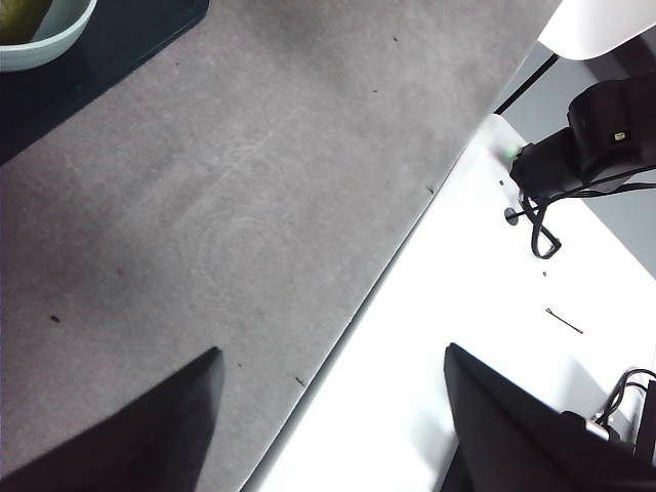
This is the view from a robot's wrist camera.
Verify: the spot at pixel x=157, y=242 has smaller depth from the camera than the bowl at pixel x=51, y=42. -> no
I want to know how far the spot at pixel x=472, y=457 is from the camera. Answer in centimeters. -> About 10.3 cm.
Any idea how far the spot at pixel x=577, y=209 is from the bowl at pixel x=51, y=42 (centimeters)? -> ~52.8 cm
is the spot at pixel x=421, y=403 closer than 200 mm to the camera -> no
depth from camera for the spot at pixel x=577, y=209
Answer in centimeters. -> 54.4 cm.
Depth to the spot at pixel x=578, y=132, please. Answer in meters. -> 0.403 m or so.
